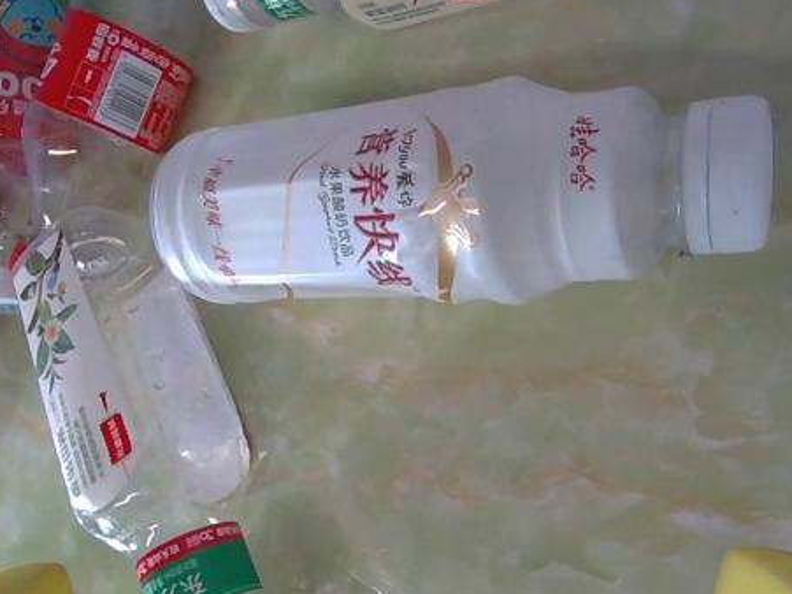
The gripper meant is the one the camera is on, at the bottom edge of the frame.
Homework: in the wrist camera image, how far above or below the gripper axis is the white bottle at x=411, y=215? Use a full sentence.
The TCP, moving up or down in the tool frame to center on the white bottle at x=411, y=215, needs to go 18 mm up.

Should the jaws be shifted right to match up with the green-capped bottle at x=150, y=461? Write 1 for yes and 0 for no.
0

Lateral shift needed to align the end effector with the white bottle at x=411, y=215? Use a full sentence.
The lateral shift required before the jaws line up with the white bottle at x=411, y=215 is 7 mm right.

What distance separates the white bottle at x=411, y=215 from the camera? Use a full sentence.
Judging by eye, the white bottle at x=411, y=215 is 194 mm from the camera.

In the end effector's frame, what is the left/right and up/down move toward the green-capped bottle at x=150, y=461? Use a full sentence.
To center the green-capped bottle at x=150, y=461 on the tool axis, the gripper moves 87 mm left and 80 mm down.

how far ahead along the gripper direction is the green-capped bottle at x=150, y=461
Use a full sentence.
The axial distance from the jaws to the green-capped bottle at x=150, y=461 is 137 mm.

